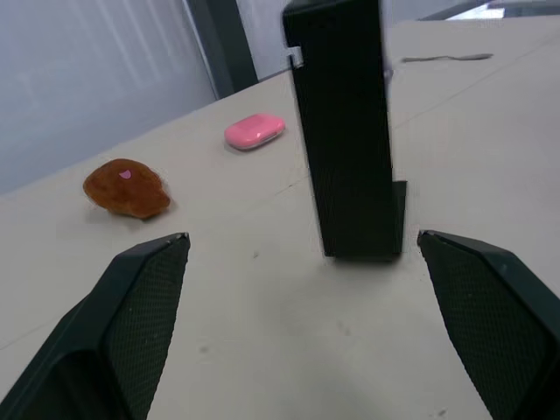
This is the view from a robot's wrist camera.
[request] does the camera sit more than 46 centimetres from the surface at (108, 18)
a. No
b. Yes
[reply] b
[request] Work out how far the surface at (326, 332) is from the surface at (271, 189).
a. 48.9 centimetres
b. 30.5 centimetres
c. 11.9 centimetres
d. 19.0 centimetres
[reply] d
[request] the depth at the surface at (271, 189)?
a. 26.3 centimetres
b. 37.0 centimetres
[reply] b
